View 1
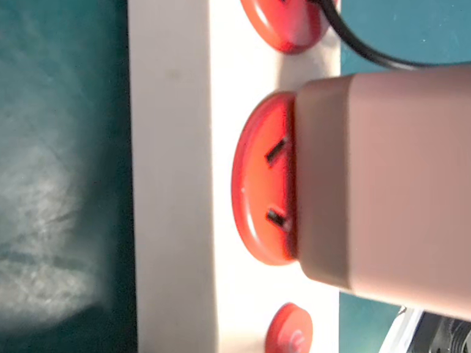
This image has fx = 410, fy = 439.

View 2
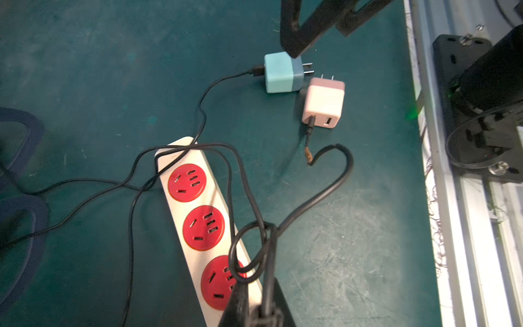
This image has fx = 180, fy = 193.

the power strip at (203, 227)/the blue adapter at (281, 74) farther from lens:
the blue adapter
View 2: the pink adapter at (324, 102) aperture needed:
4.0 centimeters
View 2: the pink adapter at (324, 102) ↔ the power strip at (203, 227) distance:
17.1 centimeters
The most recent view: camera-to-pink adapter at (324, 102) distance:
19.8 centimeters
